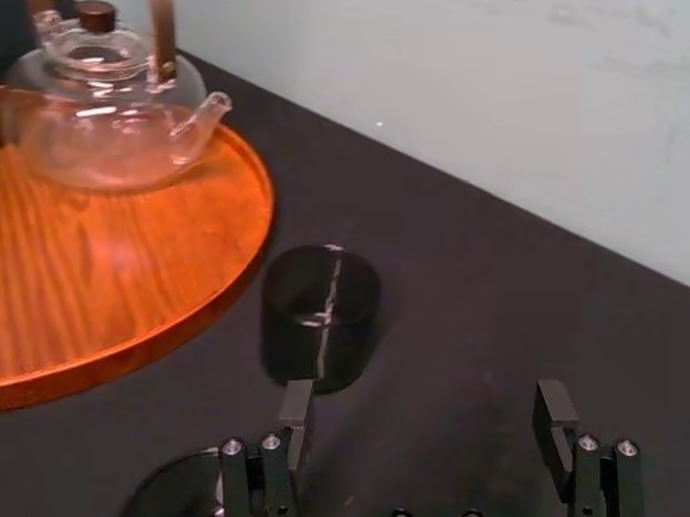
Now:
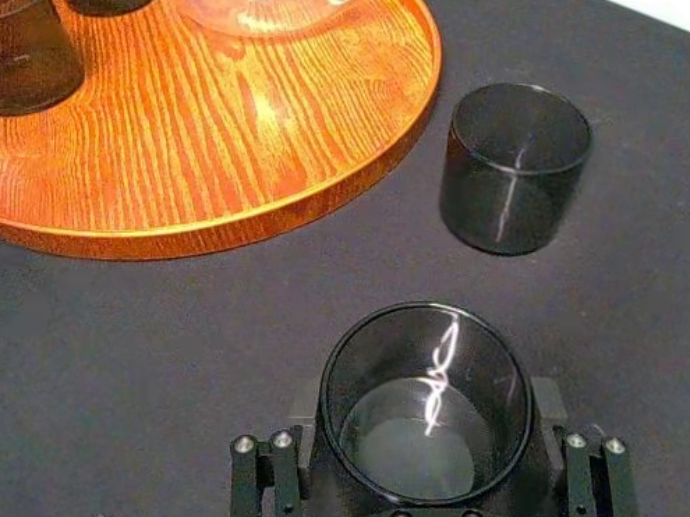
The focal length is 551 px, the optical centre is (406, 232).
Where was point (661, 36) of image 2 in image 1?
[464, 195]
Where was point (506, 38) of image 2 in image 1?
[335, 194]
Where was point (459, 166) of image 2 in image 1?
[270, 319]
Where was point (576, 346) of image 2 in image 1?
[370, 475]
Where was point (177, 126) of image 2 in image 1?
[8, 276]
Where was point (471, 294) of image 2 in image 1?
hidden
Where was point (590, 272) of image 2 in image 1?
[388, 406]
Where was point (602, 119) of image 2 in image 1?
[410, 267]
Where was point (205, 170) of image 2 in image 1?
[32, 321]
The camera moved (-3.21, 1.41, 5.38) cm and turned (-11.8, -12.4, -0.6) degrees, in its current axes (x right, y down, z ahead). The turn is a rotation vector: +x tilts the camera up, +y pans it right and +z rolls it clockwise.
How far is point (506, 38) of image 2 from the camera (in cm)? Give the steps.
Same point in image 1: (335, 194)
Lens distortion: small
With the camera's turn undone = (335, 194) rotated by (11.8, 12.4, 0.6) degrees = (456, 76)
Parallax in x = 456 - 506 = -50 px
Pixels from centre = 456 - 406 = 50 px
Depth = (focal length · move right - pixels from centre · move ahead) / parallax = (551 · (-3.21) - 50 · 5.38) / (-50) = (-1768.71 - 269) / (-50) = -2037.71 / (-50) = 40.8 cm
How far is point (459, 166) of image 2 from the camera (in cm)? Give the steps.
Same point in image 1: (270, 319)
Lens distortion: small
With the camera's turn undone = (270, 319) rotated by (11.8, 12.4, 0.6) degrees = (393, 203)
Parallax in x = 393 - 459 = -66 px
Pixels from centre = 393 - 406 = -13 px
Depth = (focal length · move right - pixels from centre · move ahead) / parallax = (551 · (-3.21) - (-13) · 5.38) / (-66) = (-1768.71 - (-69.94)) / (-66) = -1698.77 / (-66) = 25.7 cm
